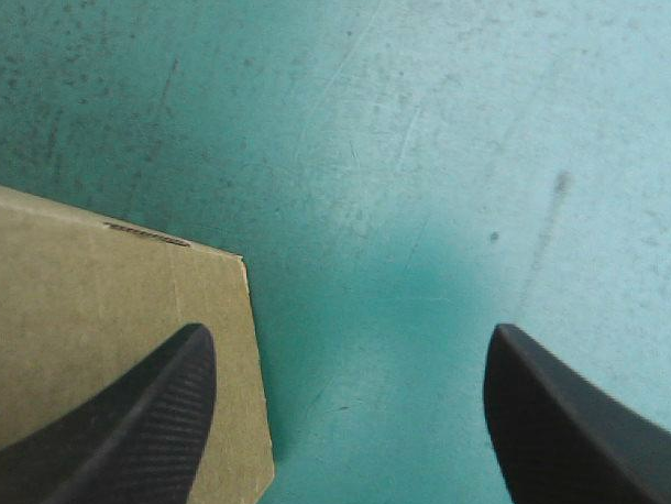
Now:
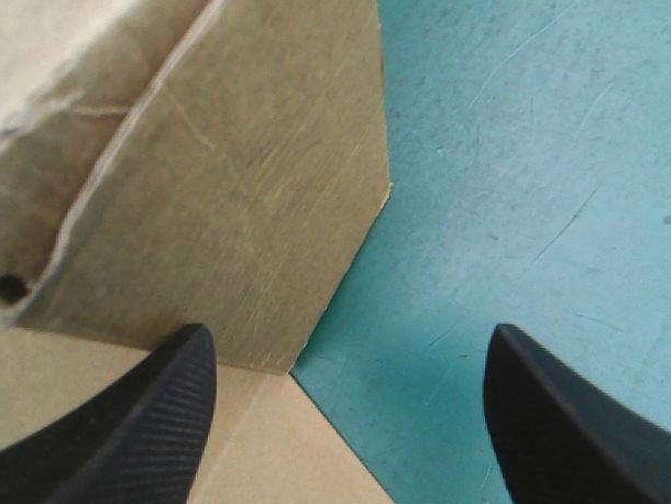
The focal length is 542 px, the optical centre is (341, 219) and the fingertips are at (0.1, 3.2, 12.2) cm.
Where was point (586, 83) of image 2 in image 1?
[397, 111]
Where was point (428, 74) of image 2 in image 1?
[247, 134]
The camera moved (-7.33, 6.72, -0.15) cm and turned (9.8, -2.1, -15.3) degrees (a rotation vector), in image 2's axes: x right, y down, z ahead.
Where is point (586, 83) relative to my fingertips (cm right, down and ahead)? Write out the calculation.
Same point in image 1: (397, 111)
Lens distortion: small
Without the rotation = (397, 111) rotated by (-9.8, 2.1, 15.3) degrees = (430, 225)
Disparity in x = 430 - 586 = -156 px
Pixels from centre = 430 - 341 = 89 px
Depth = (focal length × move right - pixels from centre × move ahead) / disparity = (542 × (-7.33) - 89 × (-0.15)) / (-156) = (-3972.86 - (-13.35)) / (-156) = -3959.51 / (-156) = 25.4 cm
Right of the camera = (x - centre x) × depth / focal length = (586 - 341) × 25.4 / 542 = 11.5 cm
Down from the camera = (y - centre y) × depth / focal length = (83 - 219) × 25.4 / 542 = -6.4 cm
From the fingertips = (right, down, depth) - fingertips = (11.5, -6.4, 25.4) - (0.1, 3.2, 12.2) = (11.4, -9.6, 13.2) cm
Between the fingers? no
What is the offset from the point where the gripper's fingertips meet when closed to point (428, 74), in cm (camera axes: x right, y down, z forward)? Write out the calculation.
Same point in image 1: (247, 134)
Lens distortion: small
Without the rotation = (247, 134) rotated by (-9.8, 2.1, 15.3) degrees = (281, 208)
Disparity in x = 281 - 428 = -147 px
Pixels from centre = 281 - 341 = -60 px
Depth = (focal length × move right - pixels from centre × move ahead) / disparity = (542 × (-7.33) - (-60) × (-0.15)) / (-147) = (-3972.86 - 9) / (-147) = -3981.86 / (-147) = 27.1 cm
Right of the camera = (x - centre x) × depth / focal length = (428 - 341) × 27.1 / 542 = 4.4 cm
Down from the camera = (y - centre y) × depth / focal length = (74 - 219) × 27.1 / 542 = -7.2 cm
From the fingertips = (right, down, depth) - fingertips = (4.4, -7.2, 27.1) - (0.1, 3.2, 12.2) = (4.3, -10.4, 14.9) cm
Between the fingers? no
